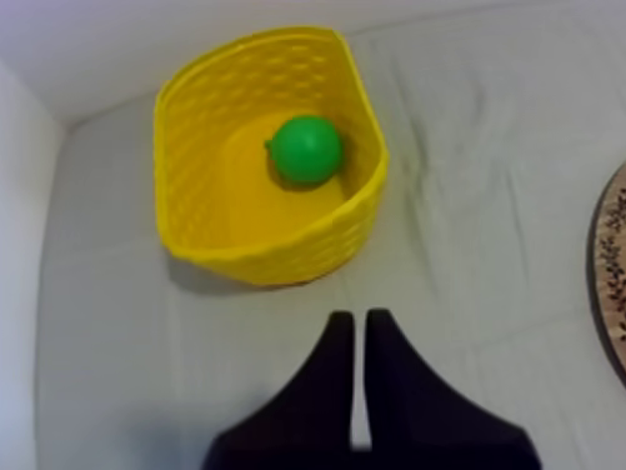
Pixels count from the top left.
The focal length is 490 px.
The yellow basket at (201,188) has a depth from the camera of 48.0cm.
distance from the yellow basket at (201,188) to the surface at (224,123) is roughly 7.9cm
In this image, the depth of the surface at (541,93) is roughly 49.5cm.
The distance between the camera and the surface at (224,123) comes out to 50.6cm.
The surface at (481,355) sits 39.4cm from the camera.
The 3D distance between the surface at (319,155) and the surface at (541,93) comes to 27.2cm.
The camera is separated from the surface at (549,170) by 45.1cm.
Along the camera's viewing axis, the surface at (31,29) is 50.7cm out.
